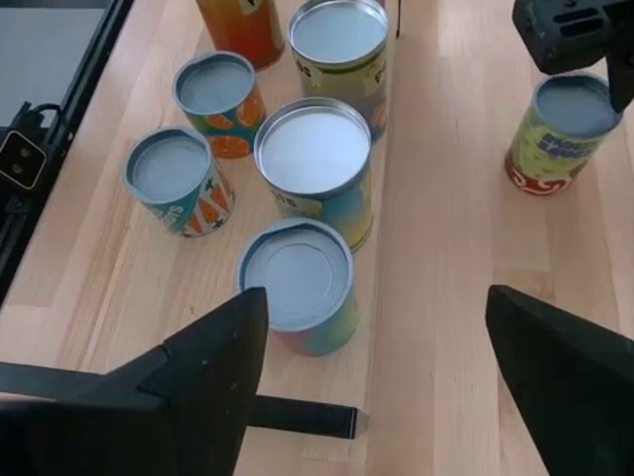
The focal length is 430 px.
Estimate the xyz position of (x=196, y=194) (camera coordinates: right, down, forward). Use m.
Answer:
(-0.083, -0.030, 0.302)

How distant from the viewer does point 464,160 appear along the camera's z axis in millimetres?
396

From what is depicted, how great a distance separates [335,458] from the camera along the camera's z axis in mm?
308

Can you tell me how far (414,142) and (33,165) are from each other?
0.367 m

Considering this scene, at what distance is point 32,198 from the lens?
0.431m

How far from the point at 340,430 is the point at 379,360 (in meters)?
0.188

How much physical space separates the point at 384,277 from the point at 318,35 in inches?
7.58

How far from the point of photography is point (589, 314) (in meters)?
0.324

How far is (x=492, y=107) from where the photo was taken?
417 millimetres

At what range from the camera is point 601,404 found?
0.210 ft

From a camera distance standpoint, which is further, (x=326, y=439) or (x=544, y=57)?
(x=326, y=439)

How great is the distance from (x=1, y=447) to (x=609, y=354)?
0.078 m

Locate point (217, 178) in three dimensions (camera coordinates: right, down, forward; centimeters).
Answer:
(-7.3, -4.3, 32.0)

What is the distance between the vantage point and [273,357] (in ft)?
0.975

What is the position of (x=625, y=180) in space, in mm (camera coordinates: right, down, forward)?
(278, -52, 367)

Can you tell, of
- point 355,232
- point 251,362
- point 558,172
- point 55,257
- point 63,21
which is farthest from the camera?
point 63,21

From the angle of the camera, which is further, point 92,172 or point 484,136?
point 92,172

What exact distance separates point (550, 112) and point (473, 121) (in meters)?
0.106

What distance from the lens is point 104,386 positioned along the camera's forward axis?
0.061m

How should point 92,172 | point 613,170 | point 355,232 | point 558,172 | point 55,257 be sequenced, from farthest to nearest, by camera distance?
point 92,172 → point 55,257 → point 613,170 → point 558,172 → point 355,232

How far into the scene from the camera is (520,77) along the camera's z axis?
1.403ft

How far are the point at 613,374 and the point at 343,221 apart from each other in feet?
0.702

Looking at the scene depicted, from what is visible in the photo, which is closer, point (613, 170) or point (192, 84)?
point (192, 84)
